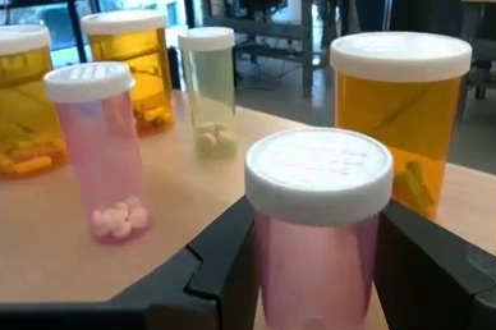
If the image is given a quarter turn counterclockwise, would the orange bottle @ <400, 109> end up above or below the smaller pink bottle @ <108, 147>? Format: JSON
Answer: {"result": "above"}
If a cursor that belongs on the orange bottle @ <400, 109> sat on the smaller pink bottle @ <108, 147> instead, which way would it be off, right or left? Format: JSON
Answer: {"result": "left"}
